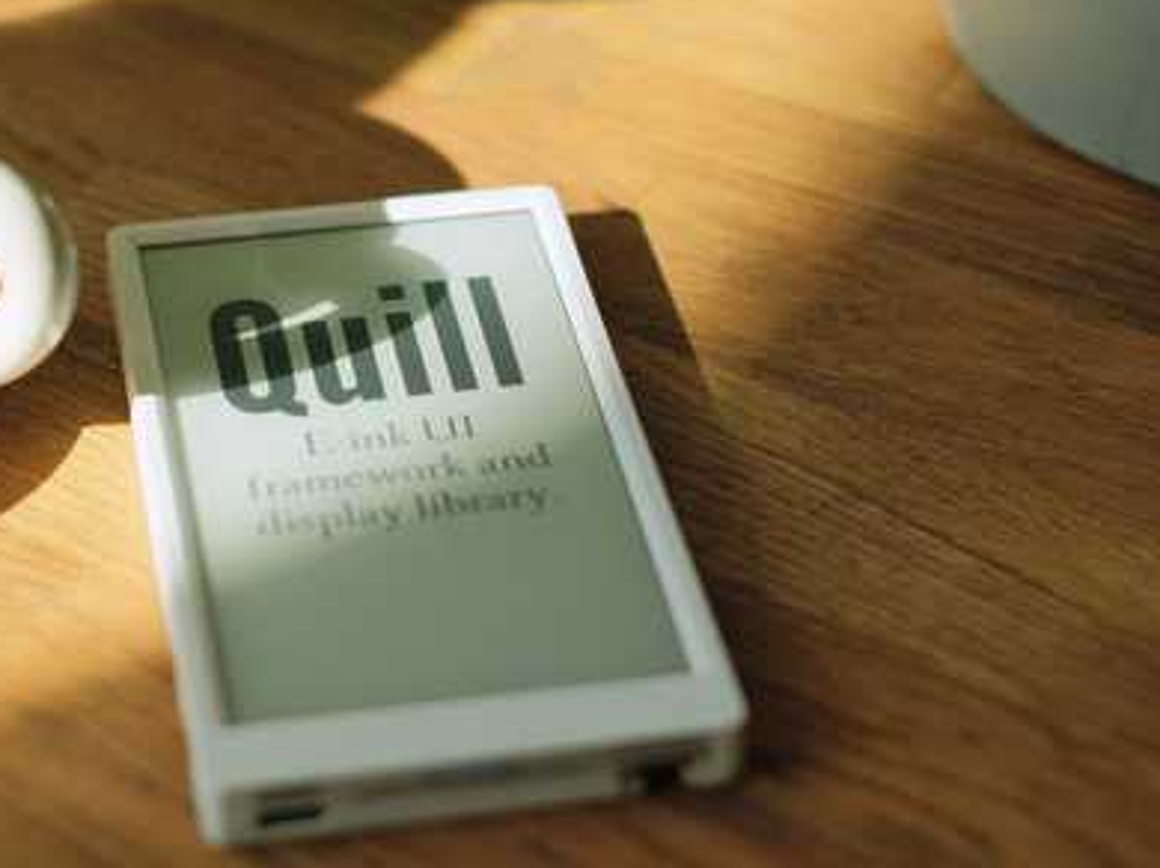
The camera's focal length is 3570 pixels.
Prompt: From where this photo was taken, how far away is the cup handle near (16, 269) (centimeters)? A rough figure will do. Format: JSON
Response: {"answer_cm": 52}

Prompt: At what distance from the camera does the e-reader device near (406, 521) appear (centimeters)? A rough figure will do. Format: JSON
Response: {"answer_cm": 53}

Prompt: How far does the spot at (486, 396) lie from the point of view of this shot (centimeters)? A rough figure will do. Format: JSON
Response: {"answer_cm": 55}

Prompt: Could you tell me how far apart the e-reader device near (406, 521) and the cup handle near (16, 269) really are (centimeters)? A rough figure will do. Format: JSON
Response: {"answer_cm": 7}

